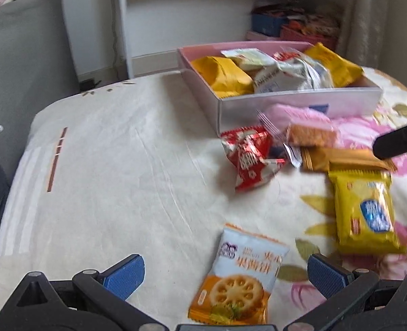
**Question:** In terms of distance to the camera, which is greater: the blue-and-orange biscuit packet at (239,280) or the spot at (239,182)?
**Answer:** I think the spot at (239,182).

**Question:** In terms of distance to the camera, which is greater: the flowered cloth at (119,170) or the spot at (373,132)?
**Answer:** I think the spot at (373,132).

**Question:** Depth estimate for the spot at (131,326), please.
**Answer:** The camera is 5.8 cm from the spot at (131,326).

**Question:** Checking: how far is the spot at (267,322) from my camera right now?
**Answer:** It's roughly 13.3 cm from the lens.

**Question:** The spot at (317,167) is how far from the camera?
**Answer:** Approximately 23.0 cm.

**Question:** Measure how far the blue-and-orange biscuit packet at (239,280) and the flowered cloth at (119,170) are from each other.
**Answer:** Estimated: 15.3 cm.

